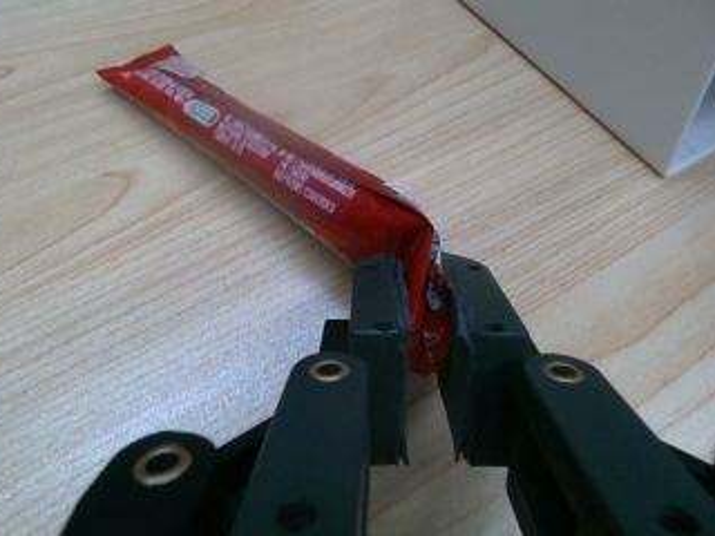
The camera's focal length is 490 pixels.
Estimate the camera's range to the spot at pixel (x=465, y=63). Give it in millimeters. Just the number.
170

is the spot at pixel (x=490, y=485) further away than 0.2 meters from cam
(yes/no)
No.

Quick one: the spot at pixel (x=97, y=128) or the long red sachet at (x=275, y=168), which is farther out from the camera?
spot at pixel (x=97, y=128)

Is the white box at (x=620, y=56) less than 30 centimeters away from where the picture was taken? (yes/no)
Yes.

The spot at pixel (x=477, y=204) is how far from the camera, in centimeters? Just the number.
13.8

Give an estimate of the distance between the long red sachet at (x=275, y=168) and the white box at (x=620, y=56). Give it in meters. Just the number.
0.110

